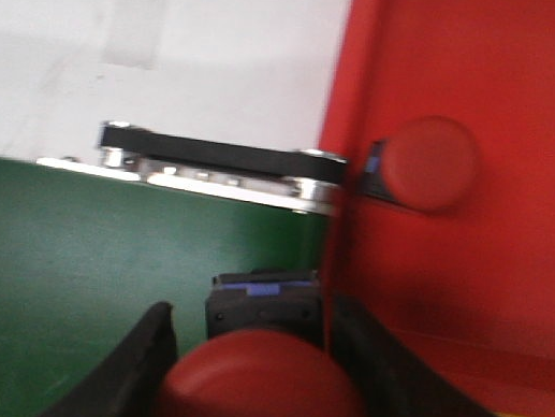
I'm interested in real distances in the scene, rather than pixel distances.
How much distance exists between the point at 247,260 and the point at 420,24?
0.562 ft

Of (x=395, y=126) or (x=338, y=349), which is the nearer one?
(x=338, y=349)

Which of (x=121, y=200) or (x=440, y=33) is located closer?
(x=121, y=200)

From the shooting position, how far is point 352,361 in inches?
3.74

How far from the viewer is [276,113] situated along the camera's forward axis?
0.29 metres

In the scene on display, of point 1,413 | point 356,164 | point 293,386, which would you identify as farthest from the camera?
point 356,164

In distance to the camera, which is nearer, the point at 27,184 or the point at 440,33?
the point at 27,184

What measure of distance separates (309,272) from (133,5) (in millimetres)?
234

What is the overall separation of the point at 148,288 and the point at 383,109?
16.0cm

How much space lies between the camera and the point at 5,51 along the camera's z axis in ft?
0.97

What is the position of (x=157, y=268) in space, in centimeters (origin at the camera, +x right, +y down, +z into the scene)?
(-5.0, 2.5, 21.7)

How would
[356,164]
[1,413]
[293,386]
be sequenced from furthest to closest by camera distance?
[356,164] → [1,413] → [293,386]

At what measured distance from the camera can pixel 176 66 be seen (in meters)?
0.30

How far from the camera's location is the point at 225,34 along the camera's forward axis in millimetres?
297

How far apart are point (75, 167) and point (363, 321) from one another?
162mm

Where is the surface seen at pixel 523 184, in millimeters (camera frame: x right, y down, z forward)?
(129, -13, 288)

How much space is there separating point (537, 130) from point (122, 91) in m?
0.23

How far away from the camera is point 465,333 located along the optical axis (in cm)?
28.0

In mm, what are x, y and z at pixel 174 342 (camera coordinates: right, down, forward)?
(-20, 26, 105)

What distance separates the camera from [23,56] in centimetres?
29.7

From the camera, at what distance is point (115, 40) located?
0.30 meters

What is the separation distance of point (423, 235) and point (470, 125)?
0.07 meters

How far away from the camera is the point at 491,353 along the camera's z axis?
0.28m
